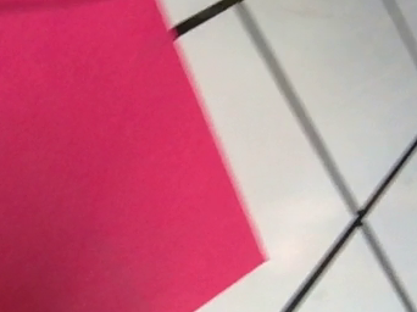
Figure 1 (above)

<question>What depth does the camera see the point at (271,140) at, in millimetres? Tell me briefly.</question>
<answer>Maybe 179mm.</answer>
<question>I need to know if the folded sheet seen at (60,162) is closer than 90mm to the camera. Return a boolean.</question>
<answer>false</answer>
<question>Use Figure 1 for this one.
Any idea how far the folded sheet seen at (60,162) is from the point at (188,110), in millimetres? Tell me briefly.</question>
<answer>48mm</answer>
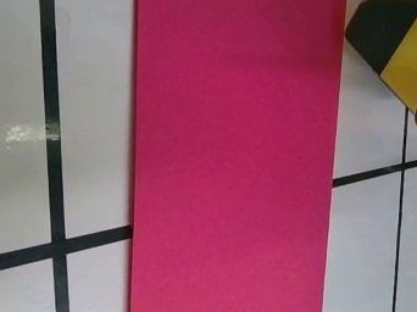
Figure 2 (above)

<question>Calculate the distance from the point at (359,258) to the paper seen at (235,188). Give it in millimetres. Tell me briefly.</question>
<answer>I'd say 102mm.</answer>
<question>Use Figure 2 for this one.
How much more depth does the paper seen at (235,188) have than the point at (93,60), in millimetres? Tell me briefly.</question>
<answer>44mm more distance.</answer>
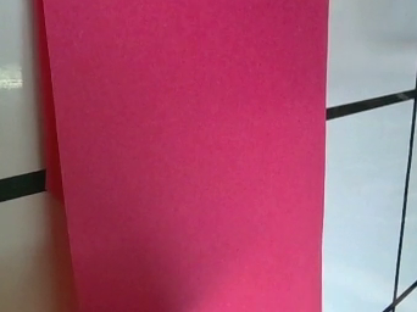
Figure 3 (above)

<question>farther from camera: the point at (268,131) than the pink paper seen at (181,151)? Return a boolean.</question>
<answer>true</answer>
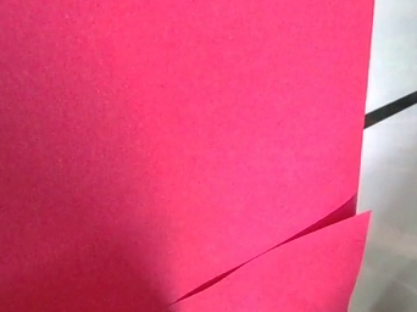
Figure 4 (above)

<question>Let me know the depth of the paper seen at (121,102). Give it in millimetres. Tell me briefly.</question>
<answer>Its depth is about 74mm.</answer>
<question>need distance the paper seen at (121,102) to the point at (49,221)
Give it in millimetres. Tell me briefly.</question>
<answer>About 21mm, straight-line.</answer>
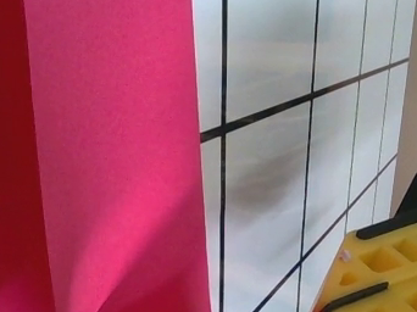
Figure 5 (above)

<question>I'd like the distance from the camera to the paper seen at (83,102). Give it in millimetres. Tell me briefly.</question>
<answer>Approximately 113mm.</answer>
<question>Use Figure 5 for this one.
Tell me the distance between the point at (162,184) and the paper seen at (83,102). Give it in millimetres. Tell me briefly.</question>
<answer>~40mm</answer>
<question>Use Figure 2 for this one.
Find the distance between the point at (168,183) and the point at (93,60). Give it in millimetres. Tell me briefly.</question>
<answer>Around 43mm.</answer>
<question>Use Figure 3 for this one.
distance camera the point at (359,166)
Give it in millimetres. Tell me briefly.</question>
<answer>It's roughly 182mm from the lens.</answer>
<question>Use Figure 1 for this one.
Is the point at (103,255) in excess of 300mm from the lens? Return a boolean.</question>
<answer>false</answer>
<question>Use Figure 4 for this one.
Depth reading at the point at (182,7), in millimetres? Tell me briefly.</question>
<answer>The point at (182,7) sits about 79mm away.</answer>
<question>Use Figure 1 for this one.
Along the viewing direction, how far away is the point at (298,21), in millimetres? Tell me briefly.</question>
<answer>About 204mm.</answer>
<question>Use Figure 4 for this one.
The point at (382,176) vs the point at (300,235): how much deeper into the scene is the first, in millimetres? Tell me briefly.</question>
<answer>About 29mm further away.</answer>
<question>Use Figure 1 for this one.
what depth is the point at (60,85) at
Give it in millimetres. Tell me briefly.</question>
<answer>About 132mm.</answer>
